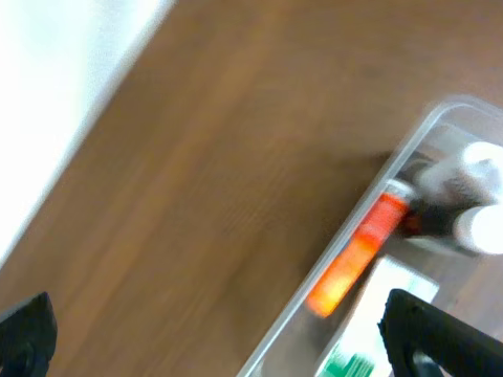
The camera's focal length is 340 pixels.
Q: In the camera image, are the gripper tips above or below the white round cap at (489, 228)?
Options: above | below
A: below
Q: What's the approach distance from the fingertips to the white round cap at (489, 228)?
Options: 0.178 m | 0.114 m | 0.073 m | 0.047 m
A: 0.114 m
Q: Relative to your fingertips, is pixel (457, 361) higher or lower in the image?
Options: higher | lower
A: lower
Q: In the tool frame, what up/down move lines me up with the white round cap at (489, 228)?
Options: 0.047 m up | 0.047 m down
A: 0.047 m down
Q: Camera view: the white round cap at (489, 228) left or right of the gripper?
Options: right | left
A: right
